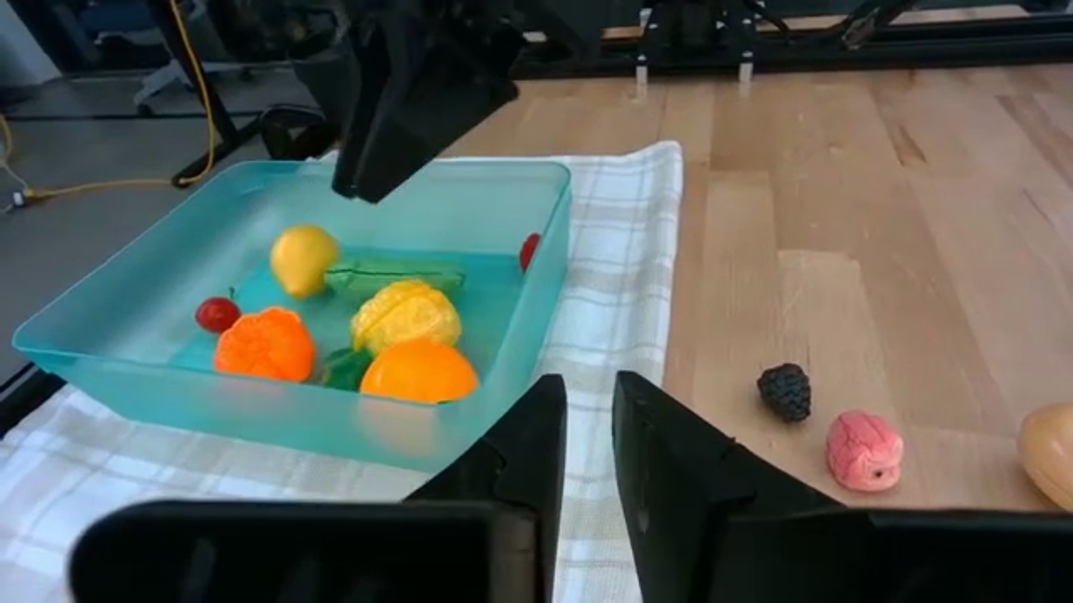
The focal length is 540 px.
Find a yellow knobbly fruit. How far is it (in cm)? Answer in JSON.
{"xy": [408, 312], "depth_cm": 28.0}
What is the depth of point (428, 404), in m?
0.211
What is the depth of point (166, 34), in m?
2.366
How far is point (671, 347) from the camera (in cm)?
30.1
